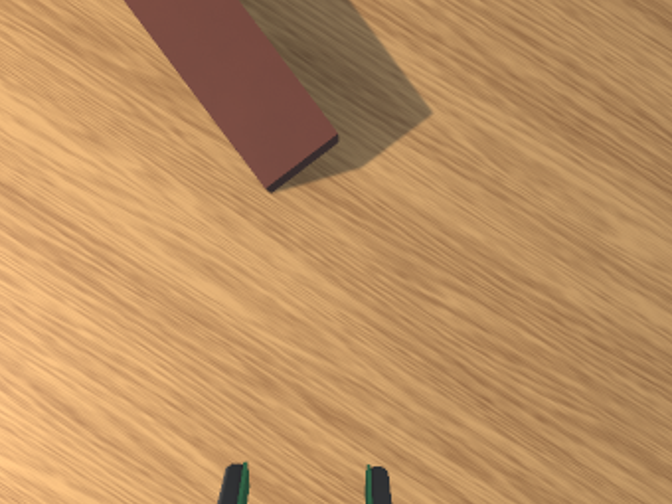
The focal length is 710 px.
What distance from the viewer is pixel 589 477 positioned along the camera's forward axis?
0.309 m

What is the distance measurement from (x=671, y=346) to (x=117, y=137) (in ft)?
0.854

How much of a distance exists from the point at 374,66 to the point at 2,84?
163 mm

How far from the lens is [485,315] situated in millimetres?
311

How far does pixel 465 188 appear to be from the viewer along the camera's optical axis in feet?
1.023

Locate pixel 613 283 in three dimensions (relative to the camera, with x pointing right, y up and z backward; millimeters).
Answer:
(122, -14, -310)

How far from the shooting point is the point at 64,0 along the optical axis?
0.317 metres

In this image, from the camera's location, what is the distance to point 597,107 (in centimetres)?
31.1

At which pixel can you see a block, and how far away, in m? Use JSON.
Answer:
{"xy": [220, 52], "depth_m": 0.293}

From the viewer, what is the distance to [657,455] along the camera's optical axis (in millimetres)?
308

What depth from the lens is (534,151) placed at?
31.1cm

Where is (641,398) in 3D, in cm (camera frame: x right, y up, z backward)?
(13.5, -6.5, -30.9)

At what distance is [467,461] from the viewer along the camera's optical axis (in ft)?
1.018
